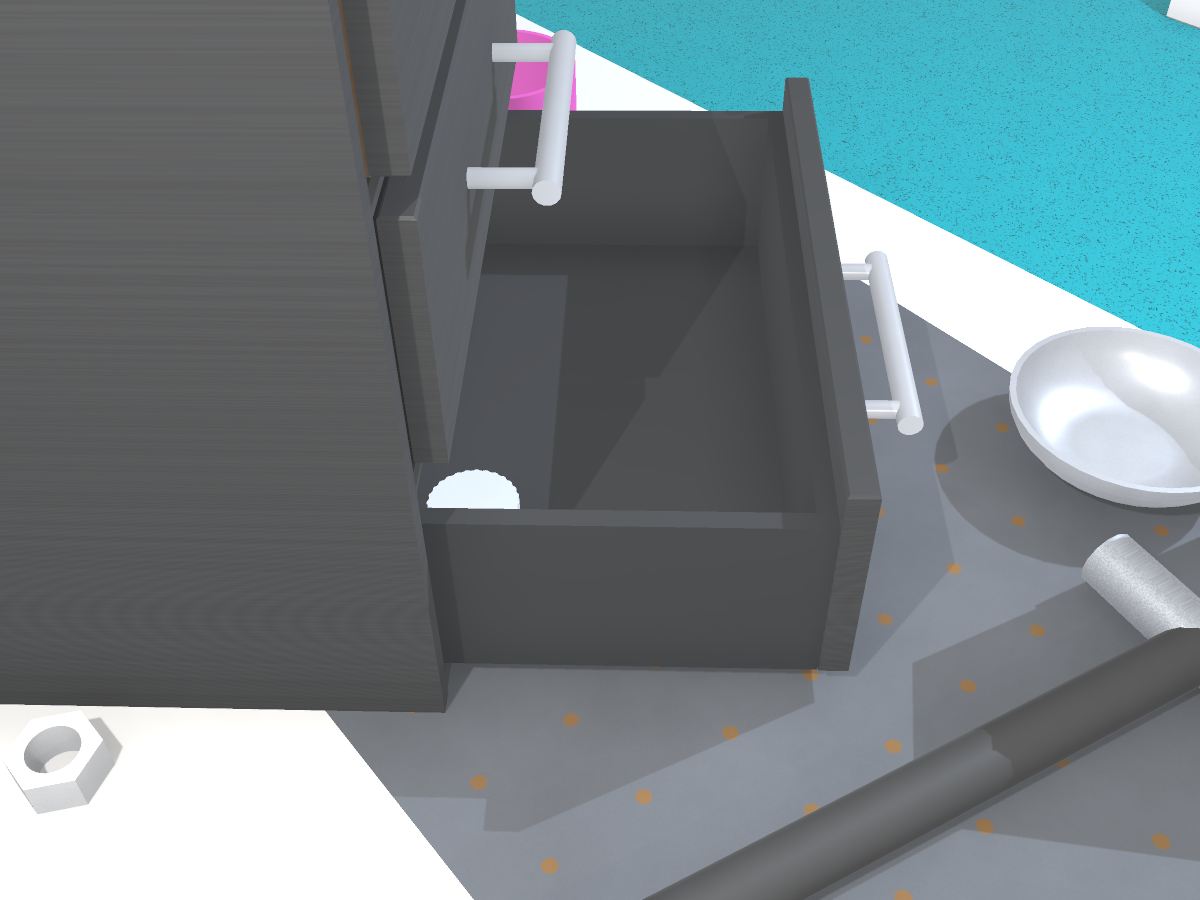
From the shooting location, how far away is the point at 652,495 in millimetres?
589

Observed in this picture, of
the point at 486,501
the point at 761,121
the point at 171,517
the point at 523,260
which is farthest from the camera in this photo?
the point at 523,260

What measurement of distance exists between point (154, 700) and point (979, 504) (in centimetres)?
37.1

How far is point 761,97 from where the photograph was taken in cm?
227.4

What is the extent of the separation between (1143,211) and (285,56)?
6.328ft

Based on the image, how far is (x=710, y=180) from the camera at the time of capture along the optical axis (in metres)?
0.701

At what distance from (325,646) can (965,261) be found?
438mm

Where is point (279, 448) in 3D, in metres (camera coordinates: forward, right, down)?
(0.421, -0.104, 0.000)

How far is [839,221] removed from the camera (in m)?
0.770

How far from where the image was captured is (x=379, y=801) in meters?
0.492

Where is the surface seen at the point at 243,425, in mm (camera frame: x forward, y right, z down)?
(414, -114, -8)

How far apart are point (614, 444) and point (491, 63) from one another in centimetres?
18.1

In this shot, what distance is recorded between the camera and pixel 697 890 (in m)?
0.437

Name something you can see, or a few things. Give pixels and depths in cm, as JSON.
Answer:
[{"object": "bowl", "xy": [1113, 413], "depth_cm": 63.8}]

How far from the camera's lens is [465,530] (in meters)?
0.471

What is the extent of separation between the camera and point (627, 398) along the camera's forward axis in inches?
25.09

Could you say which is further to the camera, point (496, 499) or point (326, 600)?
point (496, 499)
